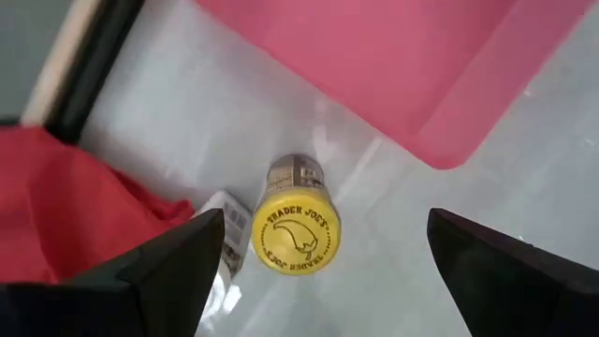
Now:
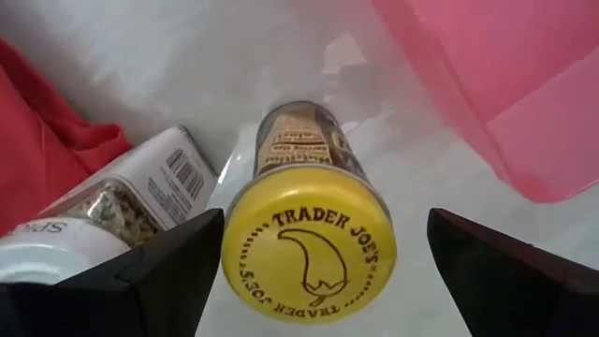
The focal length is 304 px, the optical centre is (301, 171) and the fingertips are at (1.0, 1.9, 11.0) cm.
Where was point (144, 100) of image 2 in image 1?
[197, 180]
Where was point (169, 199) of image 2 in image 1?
[228, 231]
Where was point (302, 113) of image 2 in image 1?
[285, 163]
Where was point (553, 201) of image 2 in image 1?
[457, 165]
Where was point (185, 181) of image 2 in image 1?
[235, 220]
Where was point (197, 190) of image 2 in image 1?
[243, 224]
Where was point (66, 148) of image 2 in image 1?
[161, 220]
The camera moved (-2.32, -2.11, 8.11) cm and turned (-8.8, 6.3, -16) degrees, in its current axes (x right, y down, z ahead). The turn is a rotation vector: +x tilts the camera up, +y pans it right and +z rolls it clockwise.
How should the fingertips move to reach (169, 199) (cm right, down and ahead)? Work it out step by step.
Same point in image 1: (228, 231)
Lens distortion: small
Corrected for the turn = (228, 231) rotated by (8.8, -6.3, 16) degrees = (185, 158)
Shift in y = 158 − 199 = -41 px
Pixels from centre = 158 − 171 = -13 px
Depth = (focal length × move down − pixels from centre × move ahead) / shift = (304 × (-2.11) − (-13) × 8.11) / (-41) = (-641.44 − (-105.43)) / (-41) = -536.01 / (-41) = 13.1 cm
Right of the camera = (x − centre x) × depth / focal length = (169 − 301) × 13.1 / 304 = -5.7 cm
Down from the camera = (y − centre y) × depth / focal length = (199 − 171) × 13.1 / 304 = 1.2 cm
From the fingertips = (right, down, depth) − fingertips = (-5.7, 1.2, 13.1) − (1.0, 1.9, 11.0) = (-6.7, -0.7, 2.1) cm
Between the fingers? no
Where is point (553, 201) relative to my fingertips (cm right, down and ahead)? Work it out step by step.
Same point in image 1: (457, 165)
Lens distortion: small
Corrected for the turn = (457, 165) rotated by (8.8, -6.3, 16) degrees = (420, 157)
Shift in x = 420 − 553 = -133 px
Pixels from centre = 420 − 301 = 119 px
Depth = (focal length × move right − pixels from centre × move ahead) / shift = (304 × (-2.32) − 119 × 8.11) / (-133) = (-705.28 − 965.09) / (-133) = -1670.37 / (-133) = 12.6 cm
Right of the camera ≈ 10.6 cm
Down from the camera ≈ 1.3 cm
From the fingertips = (right, down, depth) − fingertips = (10.6, 1.3, 12.6) − (1.0, 1.9, 11.0) = (9.6, -0.6, 1.6) cm
Between the fingers? no
